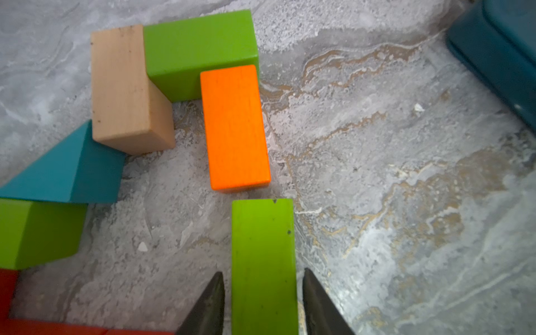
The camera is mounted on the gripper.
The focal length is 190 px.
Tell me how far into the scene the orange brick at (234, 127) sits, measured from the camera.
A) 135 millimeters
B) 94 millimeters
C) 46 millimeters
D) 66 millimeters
B) 94 millimeters
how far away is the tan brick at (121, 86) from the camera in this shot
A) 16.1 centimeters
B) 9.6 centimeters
B) 9.6 centimeters
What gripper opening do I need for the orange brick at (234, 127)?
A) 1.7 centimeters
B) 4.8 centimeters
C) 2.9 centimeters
C) 2.9 centimeters
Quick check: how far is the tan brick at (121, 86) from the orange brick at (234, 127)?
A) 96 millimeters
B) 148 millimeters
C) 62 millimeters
C) 62 millimeters
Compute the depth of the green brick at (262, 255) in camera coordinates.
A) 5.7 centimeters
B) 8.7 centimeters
B) 8.7 centimeters
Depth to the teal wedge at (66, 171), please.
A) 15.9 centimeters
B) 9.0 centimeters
B) 9.0 centimeters
